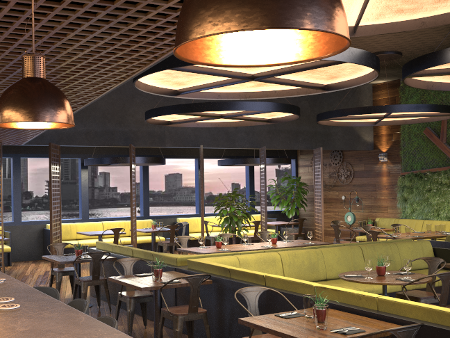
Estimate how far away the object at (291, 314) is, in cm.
503.3
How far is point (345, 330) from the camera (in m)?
4.444
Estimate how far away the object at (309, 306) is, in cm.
491.7
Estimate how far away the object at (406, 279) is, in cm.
674.0
